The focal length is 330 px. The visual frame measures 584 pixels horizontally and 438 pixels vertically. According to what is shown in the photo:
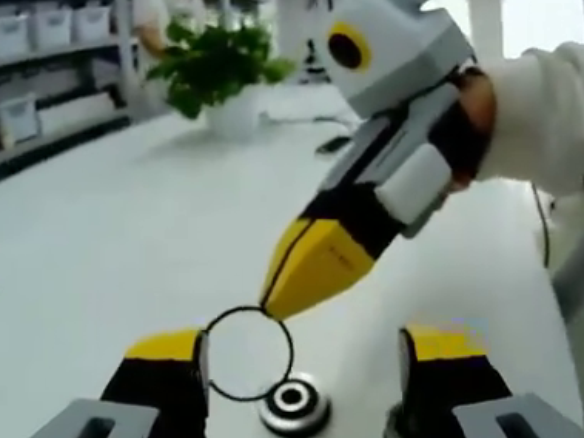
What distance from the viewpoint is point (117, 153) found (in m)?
0.79

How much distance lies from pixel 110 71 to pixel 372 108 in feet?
9.57

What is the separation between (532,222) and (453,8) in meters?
5.07

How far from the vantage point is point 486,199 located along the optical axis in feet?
1.29

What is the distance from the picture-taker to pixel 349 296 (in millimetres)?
273

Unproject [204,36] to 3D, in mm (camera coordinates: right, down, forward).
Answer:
(-211, -422, 663)

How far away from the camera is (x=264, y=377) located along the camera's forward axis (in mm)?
207

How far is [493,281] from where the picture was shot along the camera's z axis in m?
0.26

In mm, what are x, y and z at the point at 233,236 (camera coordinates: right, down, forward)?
(-68, 21, 376)

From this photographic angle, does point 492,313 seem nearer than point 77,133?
Yes

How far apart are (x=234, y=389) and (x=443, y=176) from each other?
182 mm

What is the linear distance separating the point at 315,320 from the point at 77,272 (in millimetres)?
270

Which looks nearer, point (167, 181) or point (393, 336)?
point (393, 336)

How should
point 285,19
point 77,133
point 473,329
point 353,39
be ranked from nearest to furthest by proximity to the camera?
1. point 353,39
2. point 473,329
3. point 77,133
4. point 285,19

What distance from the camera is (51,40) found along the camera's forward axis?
140.9 centimetres

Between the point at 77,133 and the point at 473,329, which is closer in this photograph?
the point at 473,329

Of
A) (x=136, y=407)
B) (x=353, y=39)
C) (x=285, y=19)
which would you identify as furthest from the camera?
(x=285, y=19)

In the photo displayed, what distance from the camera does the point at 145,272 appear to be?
0.32 m

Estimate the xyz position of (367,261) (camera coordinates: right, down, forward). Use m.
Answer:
(0.031, 0.018, 0.134)

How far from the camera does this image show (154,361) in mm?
85

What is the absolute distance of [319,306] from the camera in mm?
266

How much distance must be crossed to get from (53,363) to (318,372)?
21.5 centimetres

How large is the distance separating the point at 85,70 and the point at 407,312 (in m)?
2.97
